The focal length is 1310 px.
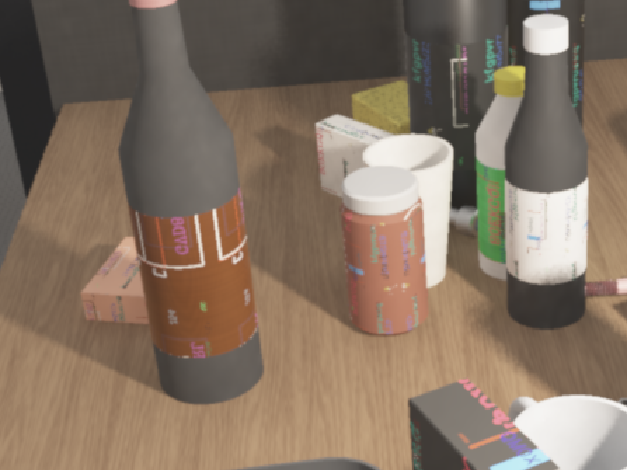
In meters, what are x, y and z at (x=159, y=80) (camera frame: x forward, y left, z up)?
(0.834, 0.097, 0.097)

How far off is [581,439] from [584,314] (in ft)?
0.73

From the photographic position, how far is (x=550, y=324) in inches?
38.14

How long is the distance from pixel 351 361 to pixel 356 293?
51 mm

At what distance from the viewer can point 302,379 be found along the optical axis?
3.098 ft

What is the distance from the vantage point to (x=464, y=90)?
1.09 m

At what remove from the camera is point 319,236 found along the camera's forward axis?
3.710 ft

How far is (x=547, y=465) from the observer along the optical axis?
1.932 feet

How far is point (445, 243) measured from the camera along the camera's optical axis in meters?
1.03

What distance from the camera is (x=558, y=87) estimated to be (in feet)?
2.94

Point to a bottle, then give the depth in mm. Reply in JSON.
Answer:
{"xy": [546, 188], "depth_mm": 914}

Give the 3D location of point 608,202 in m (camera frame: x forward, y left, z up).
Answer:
(1.138, -0.260, 0.029)

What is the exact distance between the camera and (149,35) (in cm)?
82.2
